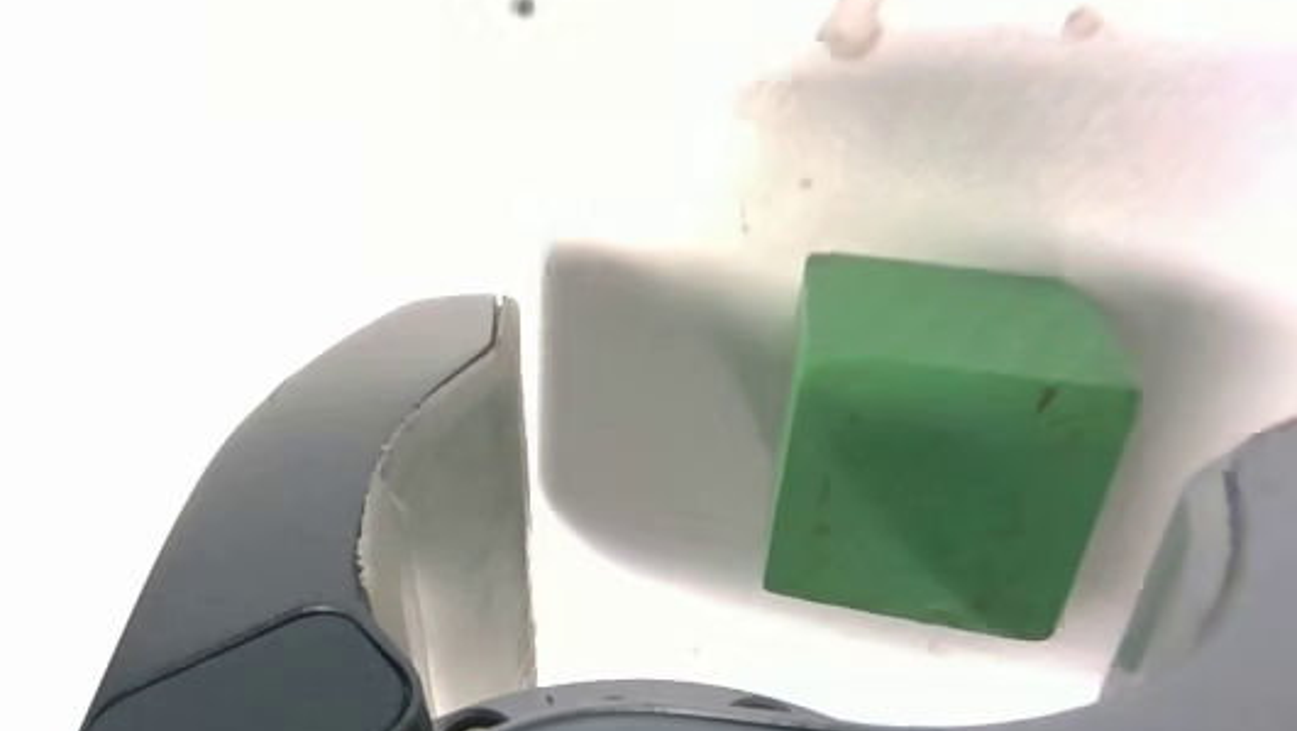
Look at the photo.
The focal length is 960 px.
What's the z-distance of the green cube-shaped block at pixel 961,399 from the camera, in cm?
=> It's about 12.1 cm away.
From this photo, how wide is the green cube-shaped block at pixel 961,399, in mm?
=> 40 mm wide.
